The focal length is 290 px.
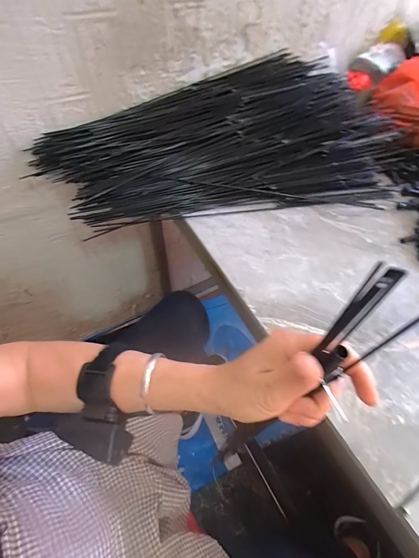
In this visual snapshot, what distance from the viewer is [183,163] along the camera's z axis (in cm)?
49.3

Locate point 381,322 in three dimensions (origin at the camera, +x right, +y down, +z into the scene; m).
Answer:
(0.225, 0.056, 0.380)

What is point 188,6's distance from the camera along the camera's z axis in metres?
0.469

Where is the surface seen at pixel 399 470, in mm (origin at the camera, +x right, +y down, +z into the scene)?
(189, 190, 288)

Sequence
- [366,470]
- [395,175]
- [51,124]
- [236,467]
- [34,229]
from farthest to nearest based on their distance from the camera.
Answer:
1. [236,467]
2. [34,229]
3. [395,175]
4. [51,124]
5. [366,470]

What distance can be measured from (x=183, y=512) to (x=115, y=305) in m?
0.631

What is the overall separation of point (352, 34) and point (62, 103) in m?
0.639

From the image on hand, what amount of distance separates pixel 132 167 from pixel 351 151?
397 mm

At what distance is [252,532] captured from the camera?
2.773 feet

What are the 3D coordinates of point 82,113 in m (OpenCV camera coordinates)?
(-0.225, -0.292, 0.512)

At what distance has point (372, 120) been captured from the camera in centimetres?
54.3

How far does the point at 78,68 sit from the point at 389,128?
556mm

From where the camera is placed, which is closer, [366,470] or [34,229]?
[366,470]

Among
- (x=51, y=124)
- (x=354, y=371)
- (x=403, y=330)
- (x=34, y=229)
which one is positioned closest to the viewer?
(x=354, y=371)

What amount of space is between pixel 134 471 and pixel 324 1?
0.894 m

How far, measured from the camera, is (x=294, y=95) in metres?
0.546

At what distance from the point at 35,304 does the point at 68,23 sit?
0.650 metres

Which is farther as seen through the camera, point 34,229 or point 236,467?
point 236,467

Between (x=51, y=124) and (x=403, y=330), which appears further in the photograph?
(x=51, y=124)

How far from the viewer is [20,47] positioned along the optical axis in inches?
16.34

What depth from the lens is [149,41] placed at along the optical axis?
477 mm

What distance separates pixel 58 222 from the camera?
25.78 inches

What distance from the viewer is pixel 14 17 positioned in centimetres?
38.0
